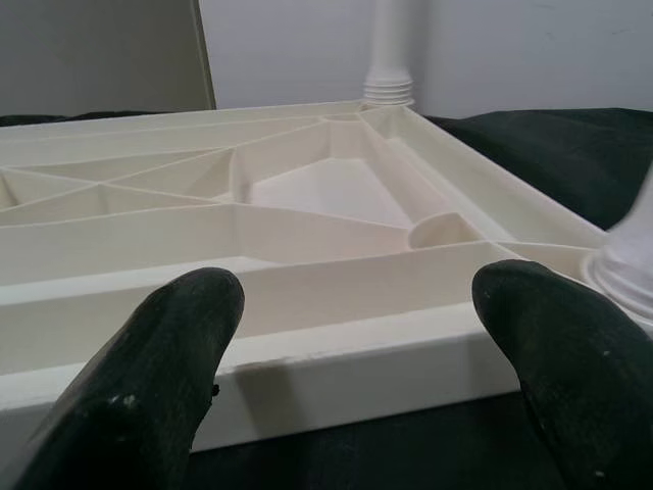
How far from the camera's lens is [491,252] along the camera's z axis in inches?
5.89

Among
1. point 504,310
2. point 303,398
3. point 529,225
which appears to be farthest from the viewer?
point 529,225

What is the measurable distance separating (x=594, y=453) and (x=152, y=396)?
67mm

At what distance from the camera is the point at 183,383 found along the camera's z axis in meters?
0.068

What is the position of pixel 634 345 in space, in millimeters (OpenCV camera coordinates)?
(47, 16, 63)

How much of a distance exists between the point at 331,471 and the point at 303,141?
0.883 feet

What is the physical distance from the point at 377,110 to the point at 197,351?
1.225 ft

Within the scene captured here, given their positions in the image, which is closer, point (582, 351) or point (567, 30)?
point (582, 351)

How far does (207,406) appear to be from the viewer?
0.260 ft

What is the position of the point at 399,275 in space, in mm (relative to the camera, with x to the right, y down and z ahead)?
(25, 12, 144)

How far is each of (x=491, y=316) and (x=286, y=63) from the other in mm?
421

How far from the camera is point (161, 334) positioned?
0.068 metres

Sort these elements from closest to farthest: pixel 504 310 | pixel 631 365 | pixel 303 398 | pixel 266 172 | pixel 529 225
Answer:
pixel 631 365
pixel 504 310
pixel 303 398
pixel 529 225
pixel 266 172

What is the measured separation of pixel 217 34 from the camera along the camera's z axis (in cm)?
45.1

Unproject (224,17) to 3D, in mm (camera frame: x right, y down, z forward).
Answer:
(-110, -240, 444)

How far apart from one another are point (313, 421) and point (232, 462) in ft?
0.093

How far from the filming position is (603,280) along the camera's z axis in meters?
0.139

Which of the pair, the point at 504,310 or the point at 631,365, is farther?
the point at 504,310

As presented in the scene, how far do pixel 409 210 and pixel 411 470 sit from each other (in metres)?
0.156

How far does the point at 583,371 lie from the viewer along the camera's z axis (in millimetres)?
65

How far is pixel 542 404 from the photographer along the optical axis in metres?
0.074

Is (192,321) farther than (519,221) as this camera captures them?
No

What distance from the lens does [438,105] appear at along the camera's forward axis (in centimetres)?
43.9
